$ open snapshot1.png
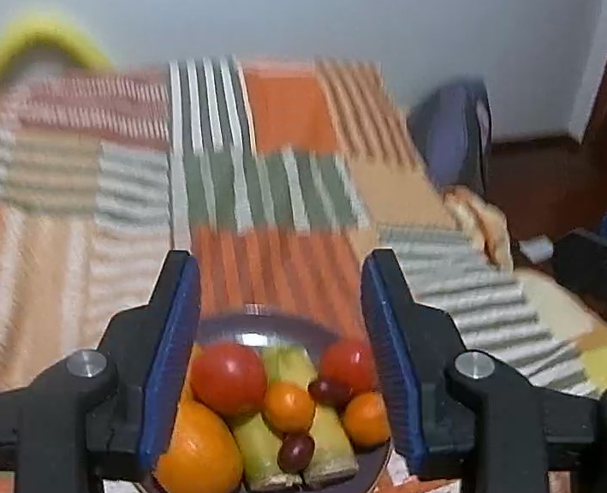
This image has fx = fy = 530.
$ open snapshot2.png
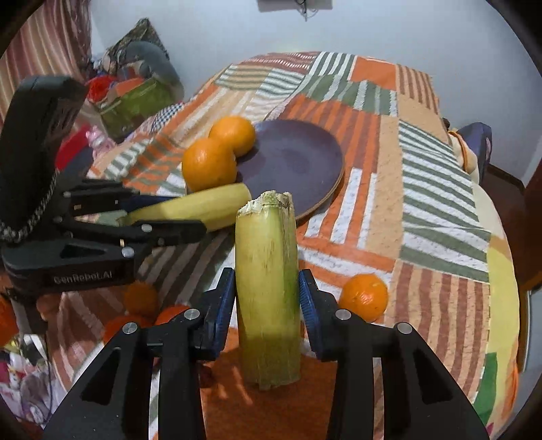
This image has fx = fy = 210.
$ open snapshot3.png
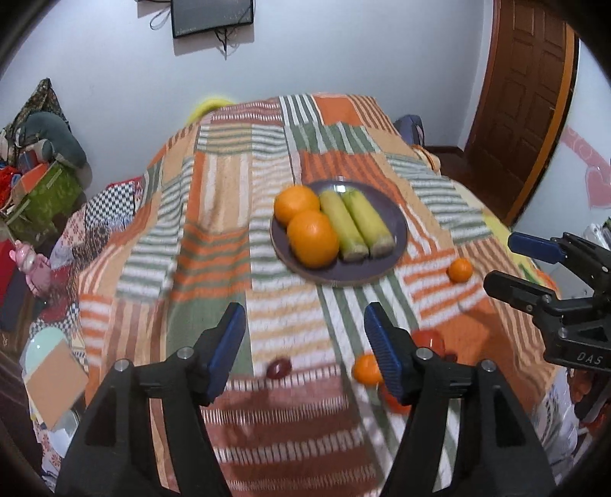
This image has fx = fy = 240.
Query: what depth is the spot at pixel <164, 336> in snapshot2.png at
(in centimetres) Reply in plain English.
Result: The depth is 6.5 cm.
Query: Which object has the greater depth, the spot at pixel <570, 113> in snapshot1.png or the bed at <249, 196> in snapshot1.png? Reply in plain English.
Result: Farther: the spot at pixel <570, 113> in snapshot1.png
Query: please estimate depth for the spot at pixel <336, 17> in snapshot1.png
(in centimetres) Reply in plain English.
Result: About 140.7 cm from the camera.
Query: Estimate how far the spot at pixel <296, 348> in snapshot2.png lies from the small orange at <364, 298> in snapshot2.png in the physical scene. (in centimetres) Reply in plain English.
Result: Around 6.0 cm.
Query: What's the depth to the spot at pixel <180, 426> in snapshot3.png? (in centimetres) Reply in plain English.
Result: Close to 4.1 cm.
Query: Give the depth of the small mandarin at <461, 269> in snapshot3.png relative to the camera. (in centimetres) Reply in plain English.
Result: About 26.2 cm from the camera.
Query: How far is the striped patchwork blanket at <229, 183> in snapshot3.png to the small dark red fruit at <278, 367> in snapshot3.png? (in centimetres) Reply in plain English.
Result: Estimated: 33.0 cm.
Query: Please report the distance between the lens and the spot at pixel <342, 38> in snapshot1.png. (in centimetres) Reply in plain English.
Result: Estimated at 146.2 cm.
